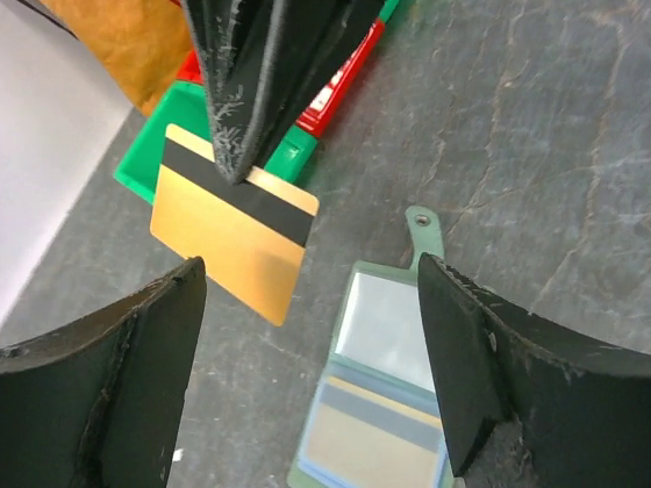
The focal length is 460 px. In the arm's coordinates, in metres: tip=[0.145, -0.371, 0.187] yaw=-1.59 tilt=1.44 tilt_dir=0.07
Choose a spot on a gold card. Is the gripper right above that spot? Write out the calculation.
Gold card: at (249, 227)
Going straight down, the gripper lands at: (473, 368)
Error right in the image: about -0.027 m
Error up in the image: about 0.023 m
Image right, in the arm's axes = (cos(yaw), sin(yaw)) = (cos(-1.59), sin(-1.59)) = (-0.019, -1.000)
Image up, in the arm's axes = (-sin(yaw), cos(yaw)) = (1.000, -0.019)
Move = error right * image right + error up * image up = -0.027 * (-0.019, -1.000) + 0.023 * (1.000, -0.019) = (0.024, 0.027) m
Goal = tip + move = (0.145, -0.371) + (0.024, 0.027) = (0.169, -0.344) m
Length of the move = sqrt(0.024^2 + 0.027^2) = 0.036 m
Lined up (within 0.02 m)? 0.036 >= 0.02, so no
